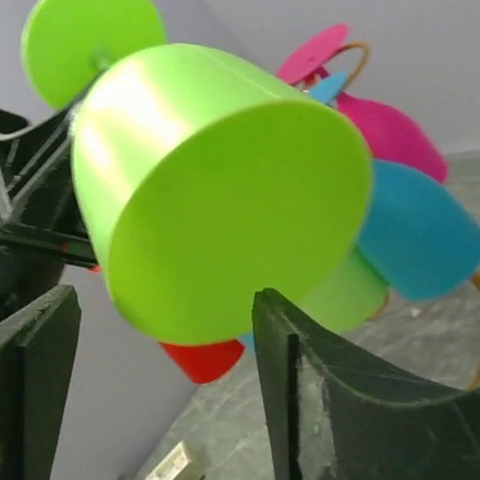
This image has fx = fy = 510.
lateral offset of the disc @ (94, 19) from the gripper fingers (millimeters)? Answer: left: 42 mm
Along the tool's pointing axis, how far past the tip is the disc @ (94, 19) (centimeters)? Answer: 15.4 cm
